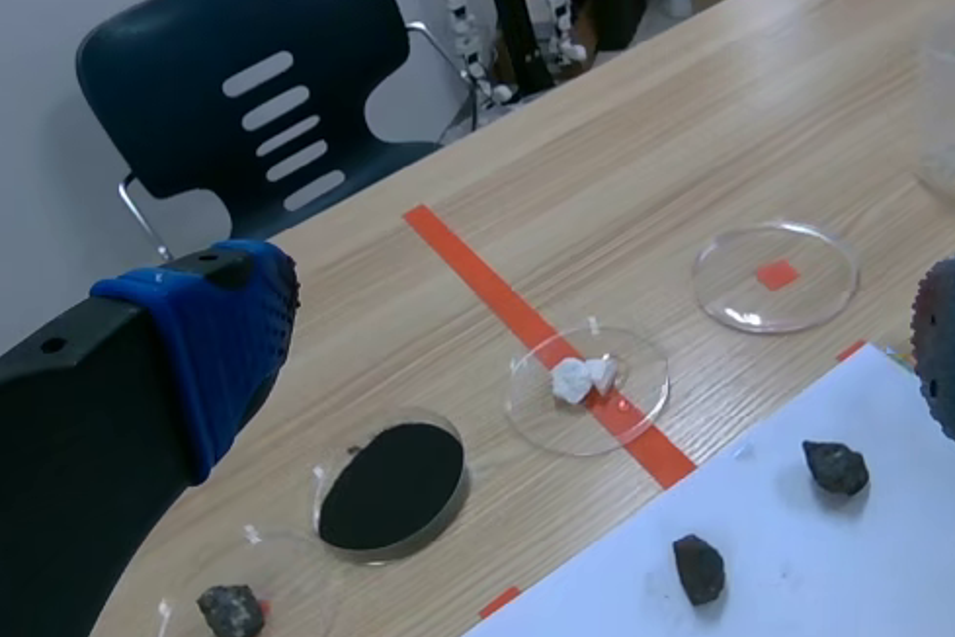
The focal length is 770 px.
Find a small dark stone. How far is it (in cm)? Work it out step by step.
Pixel: (700, 563)
Endpoints: (694, 536), (708, 603)
Size in pixels = sqrt((708 - 694)^2 + (603 - 536)^2) = 68 px
Real size: about 2.7 cm
Depth = focal length * real size / size in pixels = 770 * 2.7 / 68 = 30.6 cm
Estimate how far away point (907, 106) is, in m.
0.557
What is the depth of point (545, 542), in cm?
36.2
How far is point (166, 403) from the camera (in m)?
0.090
